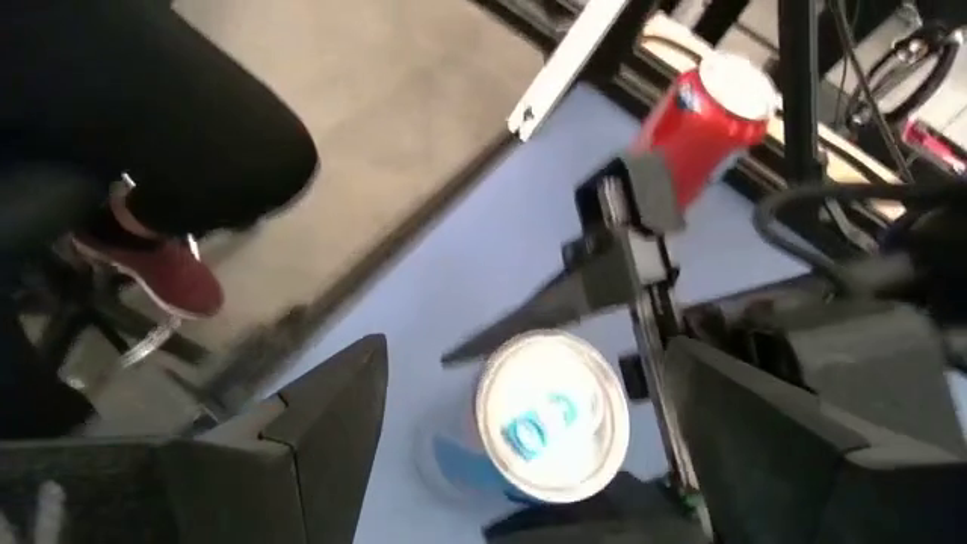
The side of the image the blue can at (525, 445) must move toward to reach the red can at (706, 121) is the right.
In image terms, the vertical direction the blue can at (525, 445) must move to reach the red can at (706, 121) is up.
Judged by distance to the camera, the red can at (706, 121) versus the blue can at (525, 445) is farther.
